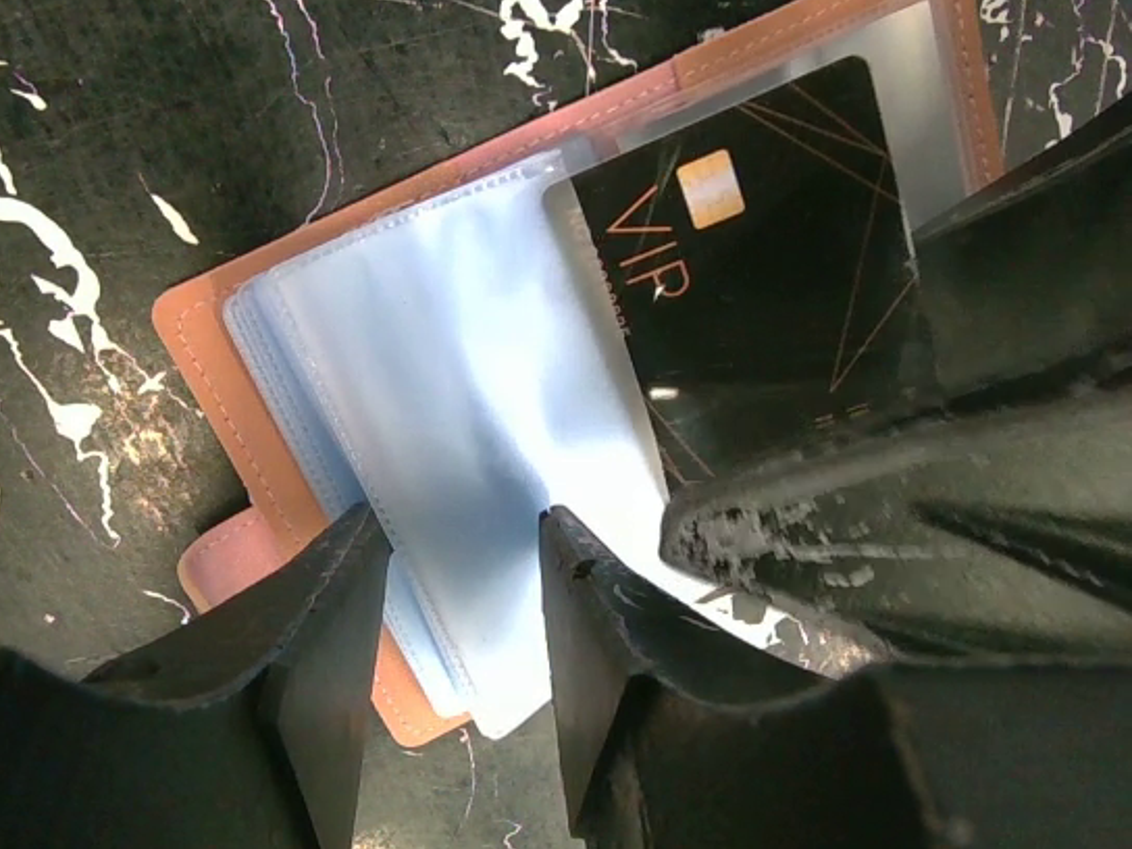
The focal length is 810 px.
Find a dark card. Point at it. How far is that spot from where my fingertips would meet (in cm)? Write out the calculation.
Where the fingertips would meet: at (458, 525), depth ≈ 14.9 cm
Dark card: at (750, 240), depth ≈ 14.1 cm
Ahead = object depth - fingertip depth = 14.1 - 14.9 = -0.8 cm
Right of the fingertips ≈ 5.1 cm
Down from the fingertips ≈ -5.1 cm
Straight-line distance = √(ahead² + right² + down²) = √((-0.8)² + 5.1² + (-5.1)²) = 7.3 cm
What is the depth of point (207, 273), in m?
0.140
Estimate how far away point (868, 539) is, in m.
0.102
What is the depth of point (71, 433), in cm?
14.3
